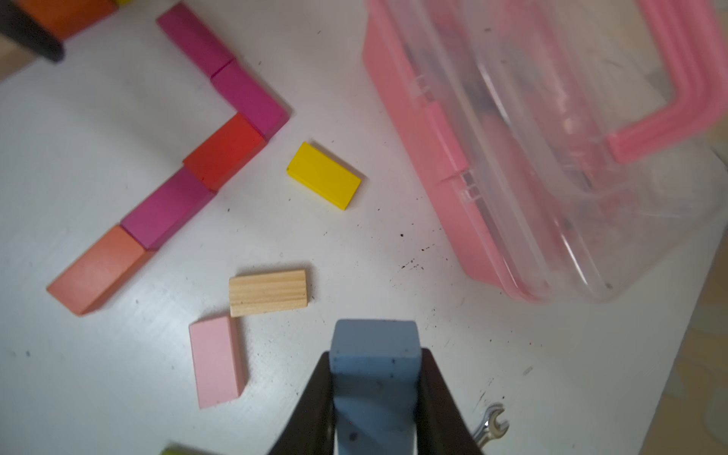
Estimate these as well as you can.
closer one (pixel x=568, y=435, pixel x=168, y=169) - pixel x=168, y=169
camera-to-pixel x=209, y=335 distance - 20.2 cm
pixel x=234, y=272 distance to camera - 22.0 cm
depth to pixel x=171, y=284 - 20.9 cm
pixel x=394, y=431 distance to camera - 9.0 cm
